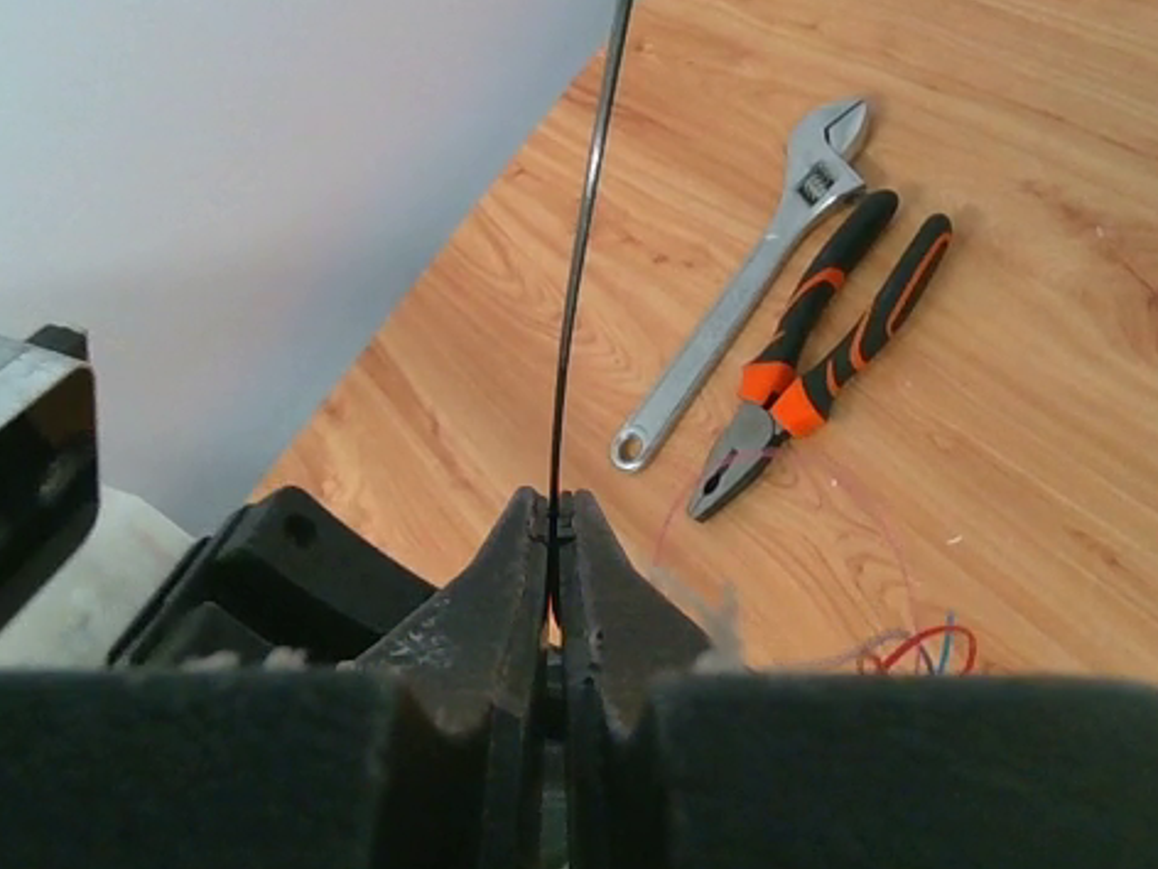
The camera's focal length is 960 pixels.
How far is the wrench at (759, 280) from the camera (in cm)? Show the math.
Physical size ≈ 21.8 cm
Edge pixels: (669, 436), (863, 101)
Size in the image = √((863 − 669)² + (436 − 101)²) = 387 px
Distance = focal length × physical size / size in the image = 960 × 21.8 / 387 = 54.1 cm
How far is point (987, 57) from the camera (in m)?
0.517
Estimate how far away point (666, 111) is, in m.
0.638
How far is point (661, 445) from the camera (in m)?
0.542
